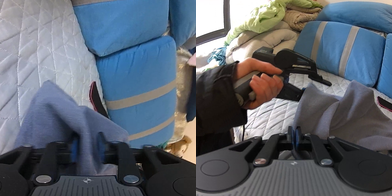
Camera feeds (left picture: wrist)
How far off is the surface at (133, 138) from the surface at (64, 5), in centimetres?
63.2
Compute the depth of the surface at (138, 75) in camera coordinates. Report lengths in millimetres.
515
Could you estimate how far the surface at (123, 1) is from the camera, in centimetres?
35.3
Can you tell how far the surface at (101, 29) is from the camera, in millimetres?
402
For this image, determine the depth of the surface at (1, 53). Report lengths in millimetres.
148
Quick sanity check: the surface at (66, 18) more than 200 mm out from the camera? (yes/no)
Yes.
